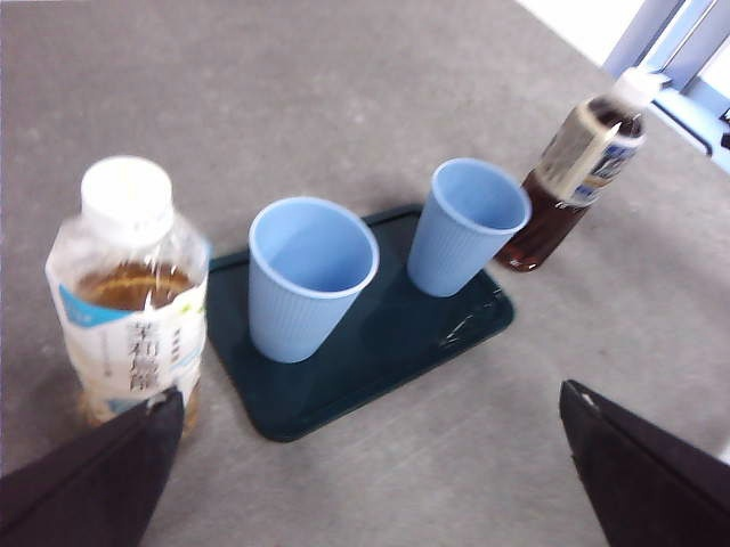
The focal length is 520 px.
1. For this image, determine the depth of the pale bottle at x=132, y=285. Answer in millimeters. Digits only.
206
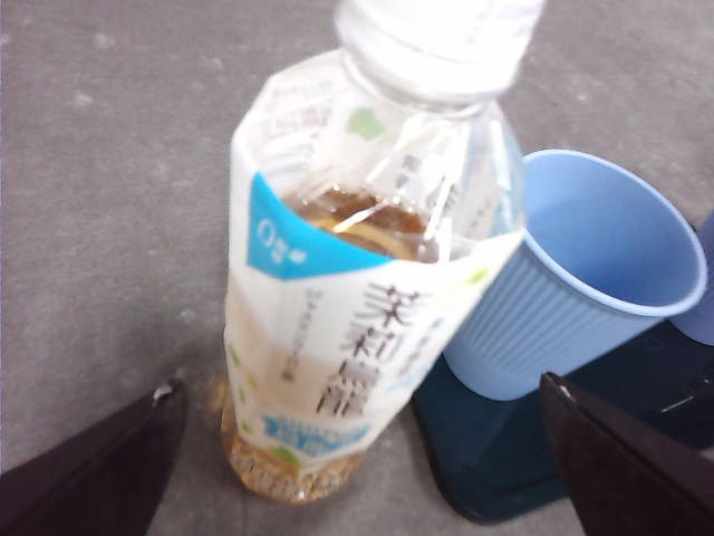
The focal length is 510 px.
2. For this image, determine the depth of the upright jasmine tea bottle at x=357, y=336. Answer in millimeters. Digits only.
104
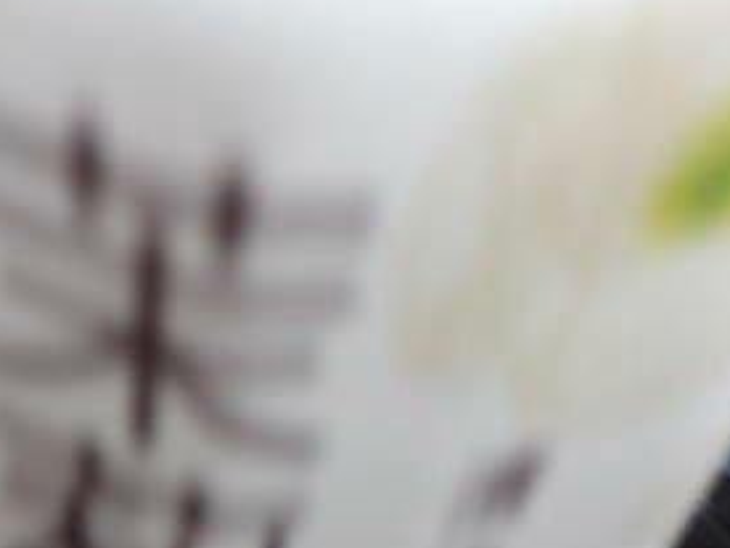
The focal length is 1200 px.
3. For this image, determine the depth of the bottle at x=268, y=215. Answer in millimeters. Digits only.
103
